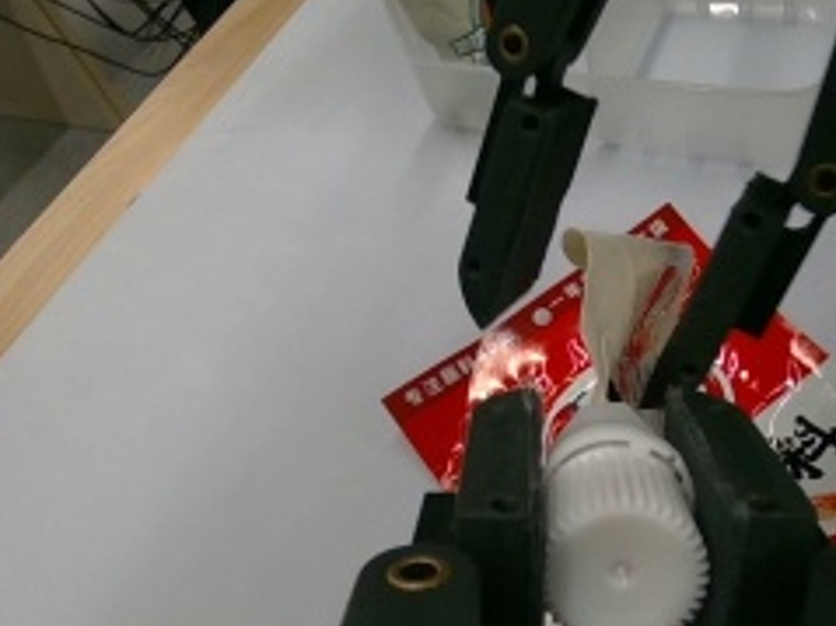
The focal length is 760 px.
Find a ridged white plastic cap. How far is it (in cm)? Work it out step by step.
Position in the image: (624, 547)
Endpoints: (550, 524), (690, 524)
Size in pixels = 690 − 550 = 140 px
Physical size ≈ 1.5 cm
Depth = focal length × physical size ÷ size in pixels = 760 × 1.5 ÷ 140 = 8.1 cm
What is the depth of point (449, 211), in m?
0.400
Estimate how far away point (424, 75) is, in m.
0.407
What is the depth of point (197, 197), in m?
0.440
